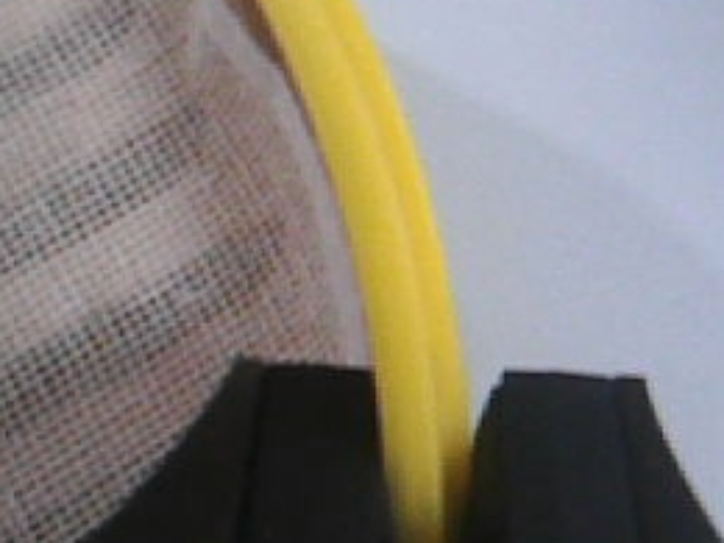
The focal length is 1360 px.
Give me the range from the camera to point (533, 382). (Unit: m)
0.114m
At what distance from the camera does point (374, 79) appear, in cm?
11.1cm
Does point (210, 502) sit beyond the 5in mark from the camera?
no
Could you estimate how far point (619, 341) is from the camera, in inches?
9.6in
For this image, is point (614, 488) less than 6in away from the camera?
yes
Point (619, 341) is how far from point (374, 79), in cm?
14.3cm
